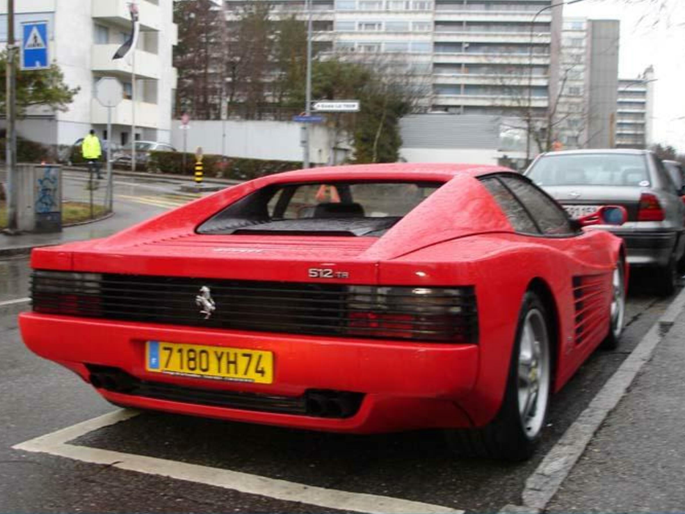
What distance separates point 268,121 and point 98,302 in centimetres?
4791

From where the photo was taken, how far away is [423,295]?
2922 millimetres

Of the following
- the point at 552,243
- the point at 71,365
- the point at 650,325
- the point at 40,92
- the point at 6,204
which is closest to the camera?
the point at 71,365

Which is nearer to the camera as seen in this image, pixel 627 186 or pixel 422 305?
pixel 422 305

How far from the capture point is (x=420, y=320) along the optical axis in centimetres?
292

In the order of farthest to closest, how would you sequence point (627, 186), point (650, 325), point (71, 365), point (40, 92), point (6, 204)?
1. point (40, 92)
2. point (6, 204)
3. point (627, 186)
4. point (650, 325)
5. point (71, 365)

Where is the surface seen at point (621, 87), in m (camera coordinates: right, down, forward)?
(5.18, -3.14, 14.56)

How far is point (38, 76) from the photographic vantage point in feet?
111

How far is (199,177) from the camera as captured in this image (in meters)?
28.1

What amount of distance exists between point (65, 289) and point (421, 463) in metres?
1.80

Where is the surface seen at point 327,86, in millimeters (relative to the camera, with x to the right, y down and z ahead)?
(-1022, -11585, 52742)

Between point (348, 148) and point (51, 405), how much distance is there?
50.5 metres

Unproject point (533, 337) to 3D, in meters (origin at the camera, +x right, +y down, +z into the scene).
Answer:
(0.89, 0.37, 3.65)

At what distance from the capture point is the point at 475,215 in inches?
144

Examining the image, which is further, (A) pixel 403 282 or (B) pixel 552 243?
(B) pixel 552 243

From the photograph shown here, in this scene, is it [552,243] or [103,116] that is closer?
[552,243]

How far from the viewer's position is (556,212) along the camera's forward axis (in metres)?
4.88

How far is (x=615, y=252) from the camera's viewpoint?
18.7ft

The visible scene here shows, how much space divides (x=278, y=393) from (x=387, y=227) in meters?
1.29

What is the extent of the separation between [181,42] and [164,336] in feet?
210

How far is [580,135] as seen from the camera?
55.7 meters

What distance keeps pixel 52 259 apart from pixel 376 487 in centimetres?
179

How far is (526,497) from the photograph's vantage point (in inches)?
121
